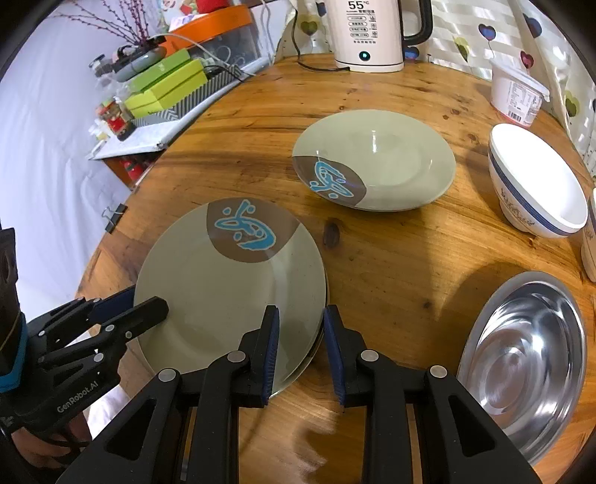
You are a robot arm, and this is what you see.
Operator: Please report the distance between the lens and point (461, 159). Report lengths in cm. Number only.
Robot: 17.8
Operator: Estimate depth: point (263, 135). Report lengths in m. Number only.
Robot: 0.259
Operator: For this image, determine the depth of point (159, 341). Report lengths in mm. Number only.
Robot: 139
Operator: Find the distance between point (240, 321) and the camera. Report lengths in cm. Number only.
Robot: 14.3
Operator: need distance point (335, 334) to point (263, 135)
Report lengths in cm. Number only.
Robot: 25.3
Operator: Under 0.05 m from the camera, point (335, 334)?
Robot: No.
